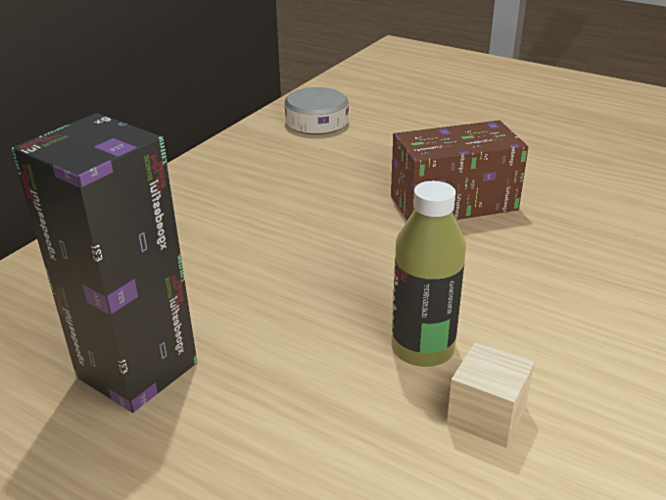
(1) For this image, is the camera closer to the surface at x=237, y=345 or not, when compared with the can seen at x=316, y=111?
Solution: yes
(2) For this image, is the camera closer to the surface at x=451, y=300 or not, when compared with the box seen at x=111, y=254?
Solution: no
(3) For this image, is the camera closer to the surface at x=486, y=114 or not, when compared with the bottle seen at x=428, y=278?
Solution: no
